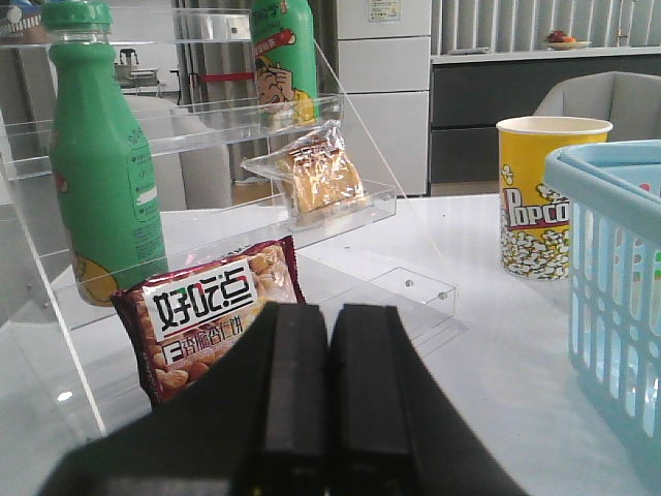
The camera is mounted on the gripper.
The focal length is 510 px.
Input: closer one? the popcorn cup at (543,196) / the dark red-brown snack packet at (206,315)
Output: The dark red-brown snack packet.
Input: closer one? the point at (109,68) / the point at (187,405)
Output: The point at (187,405).
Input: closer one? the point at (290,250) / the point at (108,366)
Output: The point at (290,250).
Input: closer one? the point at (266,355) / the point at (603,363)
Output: The point at (266,355).
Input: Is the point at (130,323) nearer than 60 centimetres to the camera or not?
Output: Yes.
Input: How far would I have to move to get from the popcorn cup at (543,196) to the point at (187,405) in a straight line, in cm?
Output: 55.4 centimetres.
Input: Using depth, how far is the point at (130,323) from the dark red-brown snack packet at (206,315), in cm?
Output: 4.9 centimetres.
